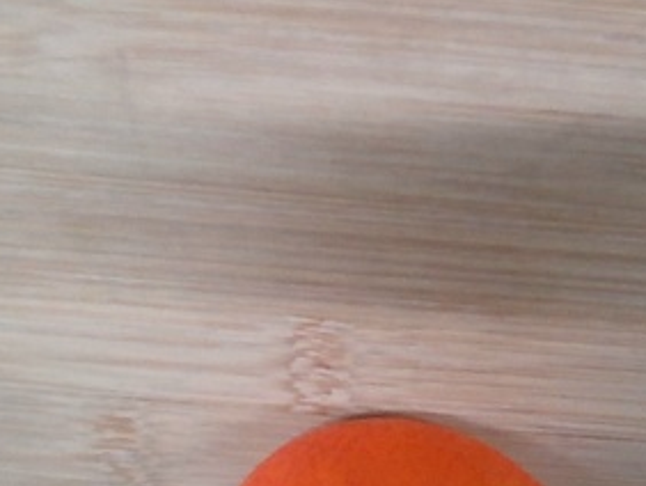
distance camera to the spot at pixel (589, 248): 14 cm.
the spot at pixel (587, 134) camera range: 13 cm.
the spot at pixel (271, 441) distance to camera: 16 cm.
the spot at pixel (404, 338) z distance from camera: 15 cm.
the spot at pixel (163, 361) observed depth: 16 cm.
